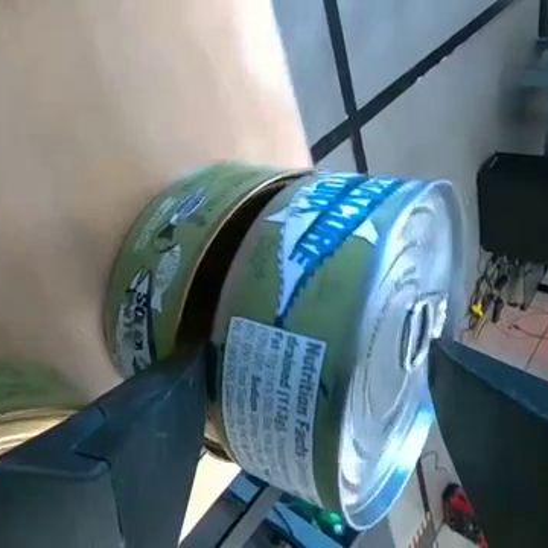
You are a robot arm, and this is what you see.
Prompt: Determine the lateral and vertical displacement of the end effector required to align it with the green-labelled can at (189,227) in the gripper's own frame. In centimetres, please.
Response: 3.3 centimetres to the left, 2.4 centimetres up

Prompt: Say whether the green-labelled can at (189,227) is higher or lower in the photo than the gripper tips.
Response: higher

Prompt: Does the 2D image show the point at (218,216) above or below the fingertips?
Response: above

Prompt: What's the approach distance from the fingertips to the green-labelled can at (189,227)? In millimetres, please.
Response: roughly 21 millimetres

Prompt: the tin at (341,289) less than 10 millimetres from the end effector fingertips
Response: no

